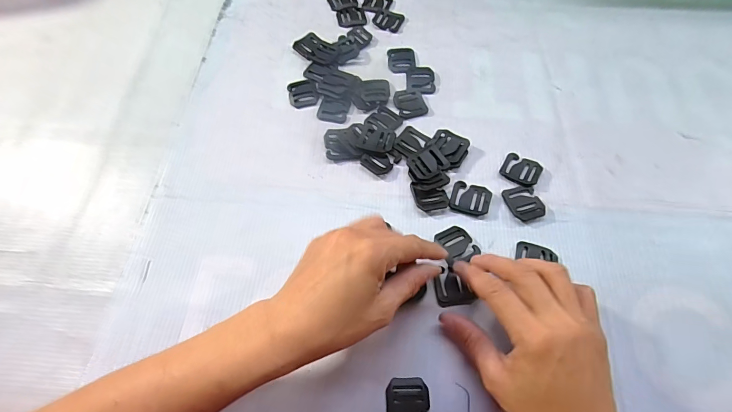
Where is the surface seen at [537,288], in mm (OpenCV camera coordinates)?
(116, 56, 248)

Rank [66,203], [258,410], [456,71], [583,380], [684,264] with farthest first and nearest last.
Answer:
[456,71] → [66,203] → [684,264] → [258,410] → [583,380]

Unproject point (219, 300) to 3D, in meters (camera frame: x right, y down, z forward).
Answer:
(-0.120, 0.077, 0.298)

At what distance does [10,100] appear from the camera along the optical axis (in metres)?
0.394

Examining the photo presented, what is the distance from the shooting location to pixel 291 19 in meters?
0.454

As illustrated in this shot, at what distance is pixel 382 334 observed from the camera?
11.15 inches

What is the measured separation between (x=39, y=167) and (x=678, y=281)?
1.929ft

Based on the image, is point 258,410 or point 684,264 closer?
point 258,410

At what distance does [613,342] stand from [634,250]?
0.082m

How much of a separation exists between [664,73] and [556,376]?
0.382 meters

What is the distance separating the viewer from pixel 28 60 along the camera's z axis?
0.422 meters

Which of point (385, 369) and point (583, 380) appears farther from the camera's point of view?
point (385, 369)

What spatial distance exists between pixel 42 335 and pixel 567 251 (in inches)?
17.01

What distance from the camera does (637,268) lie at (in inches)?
12.06

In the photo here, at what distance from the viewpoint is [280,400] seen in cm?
26.2

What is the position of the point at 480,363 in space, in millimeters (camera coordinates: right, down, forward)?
(78, 108, 249)

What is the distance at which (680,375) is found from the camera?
271mm

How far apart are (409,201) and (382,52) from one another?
19.7 centimetres

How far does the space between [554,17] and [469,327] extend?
0.392m

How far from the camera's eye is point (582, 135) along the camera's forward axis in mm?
371

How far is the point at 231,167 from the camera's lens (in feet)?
1.165

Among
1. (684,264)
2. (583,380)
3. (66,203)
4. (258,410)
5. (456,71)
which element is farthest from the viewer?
(456,71)

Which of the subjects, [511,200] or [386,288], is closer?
[386,288]
